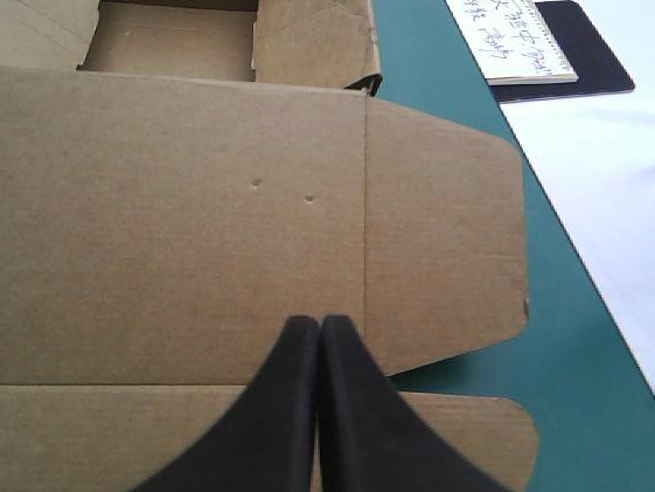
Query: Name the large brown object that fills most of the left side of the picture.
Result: It is an open cardboard box.
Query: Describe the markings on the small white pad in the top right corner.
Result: Handwritten dark characters
Query: Estimate the camera's range to the spot at pixel (23, 33).
Result: About 397 mm
Query: From where this photo was taken, how far away is the tray at (175, 39)?
Result: About 508 mm
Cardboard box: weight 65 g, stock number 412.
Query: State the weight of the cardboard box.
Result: 65 g
Query: Tell me the distance between the camera and the spot at pixel (555, 334).
Result: About 409 mm
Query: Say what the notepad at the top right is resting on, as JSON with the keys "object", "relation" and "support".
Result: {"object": "notepad", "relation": "on", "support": "flat black item"}
Query: What's the distance from my viewpoint to the spot at pixel (474, 210)?
Result: About 349 mm
